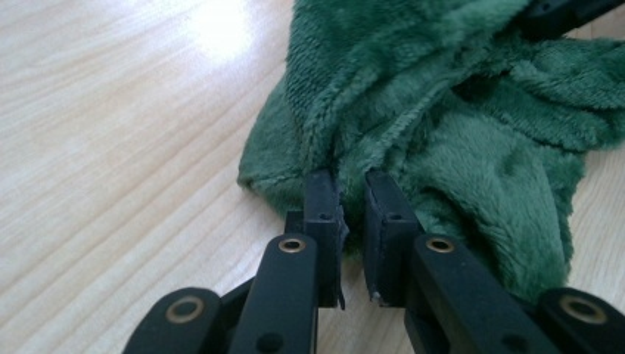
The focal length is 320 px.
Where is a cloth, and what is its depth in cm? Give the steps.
Location: (442, 126)
Opposite edges: (284, 72), (581, 175)
Size in pixels = sqrt((581 - 284)^2 + (175 - 72)^2) = 314 px
Real size ≈ 12.1 cm
Depth = focal length * real size / size in pixels = 320 * 12.1 / 314 = 12.3 cm
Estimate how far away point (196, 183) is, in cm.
13.6
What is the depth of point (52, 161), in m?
0.140
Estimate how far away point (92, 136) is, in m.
0.147
